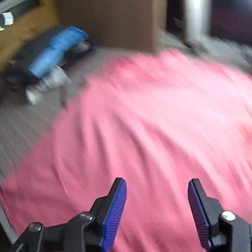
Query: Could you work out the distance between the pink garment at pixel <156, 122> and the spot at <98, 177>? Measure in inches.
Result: 5.5in.
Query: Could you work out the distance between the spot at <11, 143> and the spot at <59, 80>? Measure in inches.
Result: 9.3in.
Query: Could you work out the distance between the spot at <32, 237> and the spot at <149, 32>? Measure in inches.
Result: 21.4in.
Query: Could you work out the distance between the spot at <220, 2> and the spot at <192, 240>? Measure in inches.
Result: 24.0in.
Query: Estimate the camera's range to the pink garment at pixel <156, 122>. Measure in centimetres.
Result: 32.1cm.
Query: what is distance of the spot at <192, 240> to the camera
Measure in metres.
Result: 0.188m.
